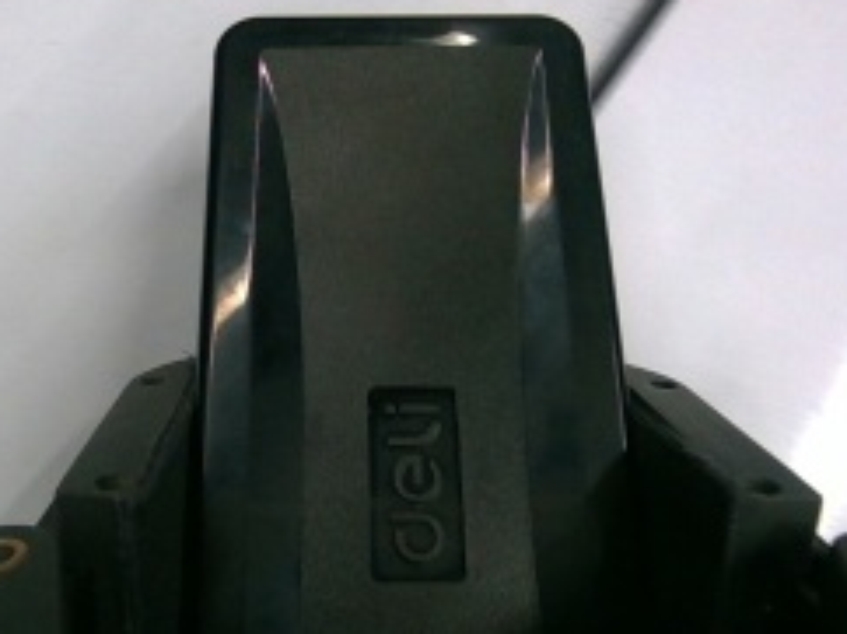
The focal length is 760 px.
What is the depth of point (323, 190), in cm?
8.5
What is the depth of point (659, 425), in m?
0.076
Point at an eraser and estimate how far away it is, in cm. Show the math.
Location: (404, 404)
Edge pixels: (201, 402), (621, 402)
Size in the image = 621 - 201 = 420 px
Physical size ~ 4.3 cm
Depth = focal length * physical size / size in the image = 760 * 4.3 / 420 = 7.8 cm
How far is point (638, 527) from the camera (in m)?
0.075
